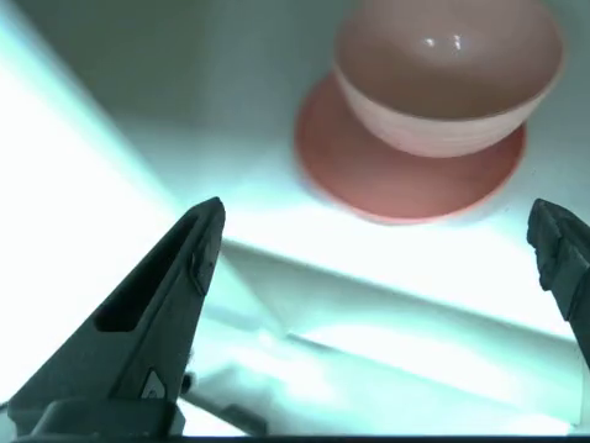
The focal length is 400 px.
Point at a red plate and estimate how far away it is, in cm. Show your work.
Pixel: (400, 188)
Endpoints: (295, 133), (499, 187)
Apparent span = √((499 − 295)² + (187 − 133)²) = 211 px
True span ≈ 14.8 cm
Distance = focal length × true span ÷ apparent span = 400 × 14.8 ÷ 211 = 28.1 cm
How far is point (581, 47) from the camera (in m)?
0.32
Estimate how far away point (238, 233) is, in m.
0.29
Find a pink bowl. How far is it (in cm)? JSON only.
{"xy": [447, 68], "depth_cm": 30.4}
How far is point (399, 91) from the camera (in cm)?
30.9
